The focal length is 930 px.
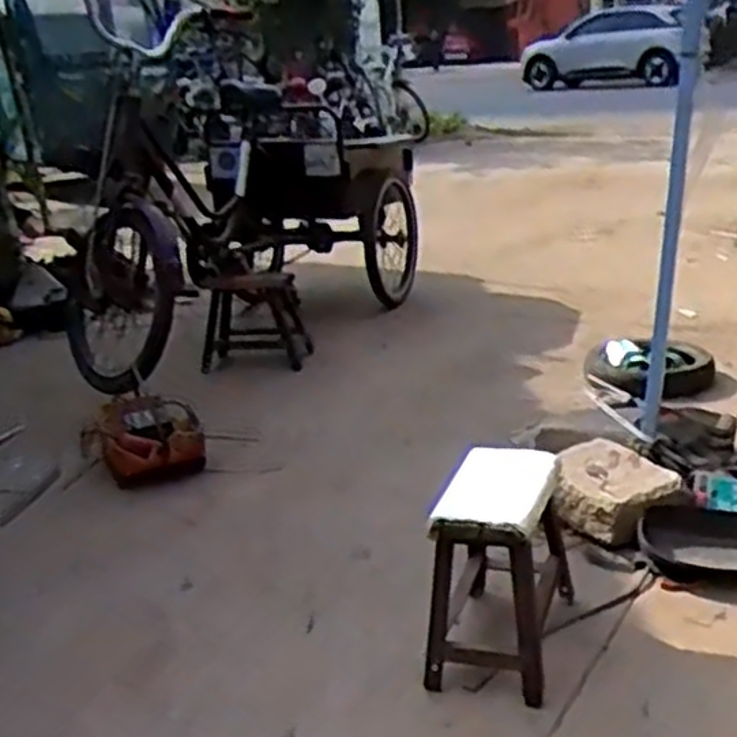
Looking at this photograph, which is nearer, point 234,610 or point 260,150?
point 234,610

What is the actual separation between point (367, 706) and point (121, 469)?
0.929 metres

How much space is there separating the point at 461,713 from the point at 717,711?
328 millimetres

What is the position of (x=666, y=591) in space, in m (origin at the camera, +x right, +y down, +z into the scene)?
(0.463, 0.347, 1.388)

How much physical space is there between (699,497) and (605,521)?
16.8 centimetres

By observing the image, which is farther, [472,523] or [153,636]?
[153,636]

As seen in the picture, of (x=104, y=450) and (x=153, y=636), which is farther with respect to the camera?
(x=104, y=450)

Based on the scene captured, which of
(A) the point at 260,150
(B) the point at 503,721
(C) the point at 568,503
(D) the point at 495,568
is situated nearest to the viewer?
(B) the point at 503,721

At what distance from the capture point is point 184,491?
1.962 meters

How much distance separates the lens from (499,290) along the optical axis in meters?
2.948

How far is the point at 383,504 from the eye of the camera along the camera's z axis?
177.6 centimetres

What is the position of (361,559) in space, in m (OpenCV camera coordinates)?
(-0.012, 0.340, 1.641)

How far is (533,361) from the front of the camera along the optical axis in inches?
94.39

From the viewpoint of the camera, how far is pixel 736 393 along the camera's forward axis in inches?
82.50

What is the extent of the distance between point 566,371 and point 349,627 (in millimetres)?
1146

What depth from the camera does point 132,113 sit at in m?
2.439

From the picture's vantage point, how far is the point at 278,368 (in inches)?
104.49

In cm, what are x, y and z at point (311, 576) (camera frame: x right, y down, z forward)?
(-9.8, 36.1, 159.6)

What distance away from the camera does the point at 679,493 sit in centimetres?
152.5

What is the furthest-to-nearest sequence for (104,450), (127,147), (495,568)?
(127,147)
(104,450)
(495,568)

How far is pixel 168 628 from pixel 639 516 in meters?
0.768

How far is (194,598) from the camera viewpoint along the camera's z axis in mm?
1515

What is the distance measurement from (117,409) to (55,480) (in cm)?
22.3
